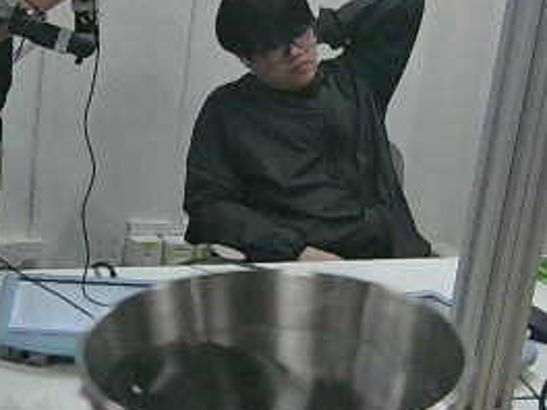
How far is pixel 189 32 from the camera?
2.705 meters

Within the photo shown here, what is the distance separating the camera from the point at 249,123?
208.6cm

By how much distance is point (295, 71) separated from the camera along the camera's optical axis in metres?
2.082

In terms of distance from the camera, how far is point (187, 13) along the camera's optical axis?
2.687 meters

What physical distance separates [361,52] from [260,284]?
2.050m

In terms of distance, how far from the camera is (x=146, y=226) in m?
2.814

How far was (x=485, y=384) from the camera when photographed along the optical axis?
832mm

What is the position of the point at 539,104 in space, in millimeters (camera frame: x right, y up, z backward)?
(208, 79, -774)

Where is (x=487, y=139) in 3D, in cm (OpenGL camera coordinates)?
(17.0, 5.2, -78.3)

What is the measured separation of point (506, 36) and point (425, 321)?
1.914 ft

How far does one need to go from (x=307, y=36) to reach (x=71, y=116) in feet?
2.734

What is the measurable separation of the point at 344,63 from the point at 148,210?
848 millimetres

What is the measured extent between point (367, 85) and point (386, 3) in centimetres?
19.1

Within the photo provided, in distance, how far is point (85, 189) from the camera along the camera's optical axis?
8.865ft

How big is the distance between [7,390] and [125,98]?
1.734m

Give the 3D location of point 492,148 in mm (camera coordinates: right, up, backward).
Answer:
(172, 45, -777)

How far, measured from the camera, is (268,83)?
212.0 cm

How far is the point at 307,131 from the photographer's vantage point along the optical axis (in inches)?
82.58
